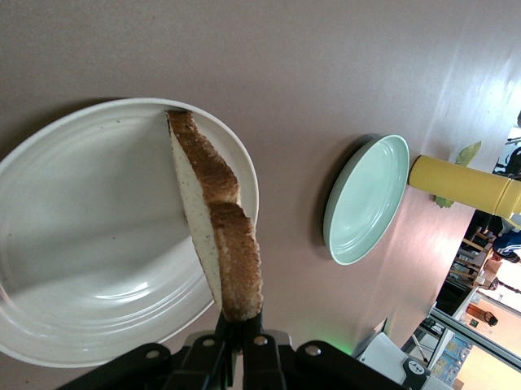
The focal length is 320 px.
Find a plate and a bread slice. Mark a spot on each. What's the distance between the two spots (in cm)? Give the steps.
Plate: pixel (368, 190), depth ≈ 47.3 cm
Bread slice: pixel (223, 231), depth ≈ 12.1 cm
Offset across the image ≈ 17.5 cm
Depth offset = 47.3 - 12.1 = 35.2 cm
Distance = sqrt(offset across the image^2 + depth offset^2) = sqrt(17.5^2 + 35.2^2) = 39.3 cm
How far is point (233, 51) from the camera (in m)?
0.24
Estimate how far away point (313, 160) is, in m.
0.36
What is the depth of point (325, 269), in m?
0.48
